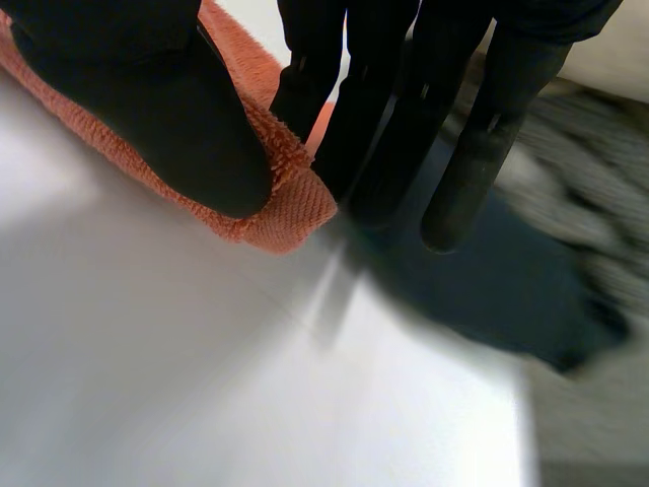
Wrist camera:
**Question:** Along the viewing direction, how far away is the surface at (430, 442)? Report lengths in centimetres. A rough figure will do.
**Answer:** 19

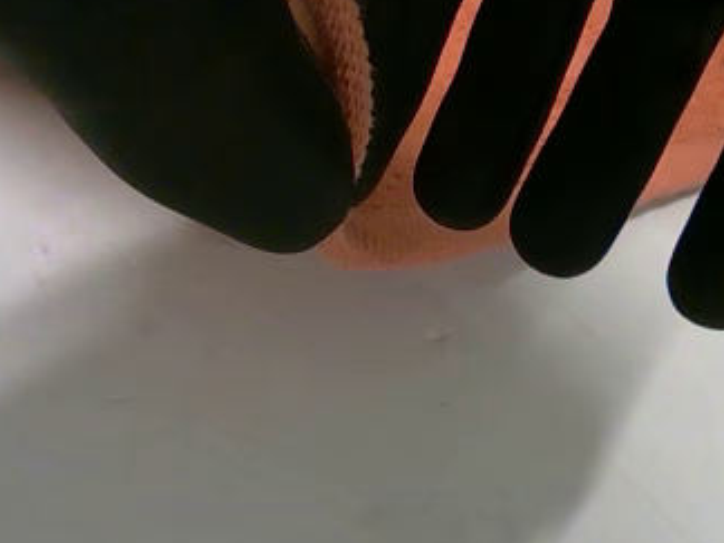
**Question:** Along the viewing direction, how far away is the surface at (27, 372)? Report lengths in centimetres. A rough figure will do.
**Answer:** 14

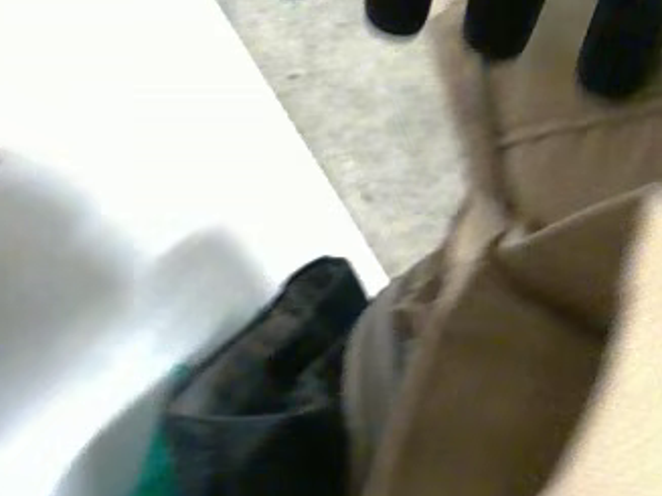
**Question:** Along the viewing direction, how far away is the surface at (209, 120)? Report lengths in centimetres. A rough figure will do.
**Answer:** 42

